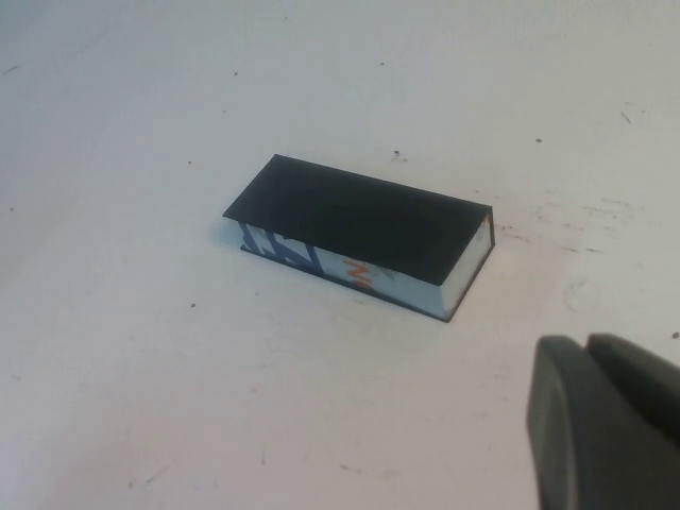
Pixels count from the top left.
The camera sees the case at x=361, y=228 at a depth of 16.6 inches.
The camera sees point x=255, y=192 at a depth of 18.7 inches.
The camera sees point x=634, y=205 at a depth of 17.1 inches.
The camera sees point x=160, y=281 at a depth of 19.8 inches.
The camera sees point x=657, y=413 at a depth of 3.7 inches.
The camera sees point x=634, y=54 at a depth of 21.1 inches.
